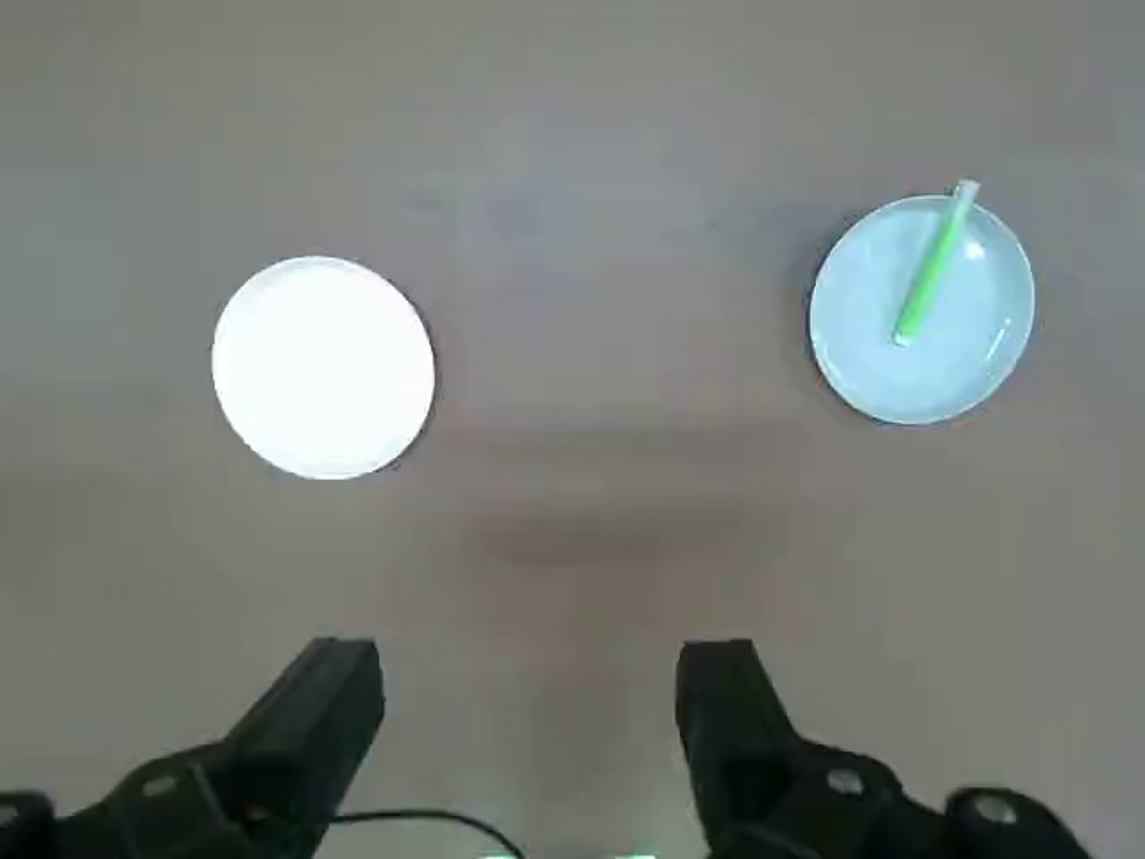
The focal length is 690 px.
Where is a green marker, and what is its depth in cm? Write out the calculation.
Pixel: (924, 290)
Edges: (901, 344), (971, 181)
Size in pixels = √((971 − 901)² + (344 − 181)²) = 177 px
True size ≈ 13.3 cm
Depth = focal length × true size / size in pixels = 690 × 13.3 / 177 = 51.8 cm
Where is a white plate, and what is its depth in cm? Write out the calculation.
Pixel: (968, 348)
Edges: (811, 309), (1033, 309)
Size in pixels = 1033 − 811 = 222 px
True size ≈ 18.3 cm
Depth = focal length × true size / size in pixels = 690 × 18.3 / 222 = 56.9 cm
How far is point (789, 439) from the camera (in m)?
0.599
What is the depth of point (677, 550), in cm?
61.6
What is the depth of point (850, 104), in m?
0.550
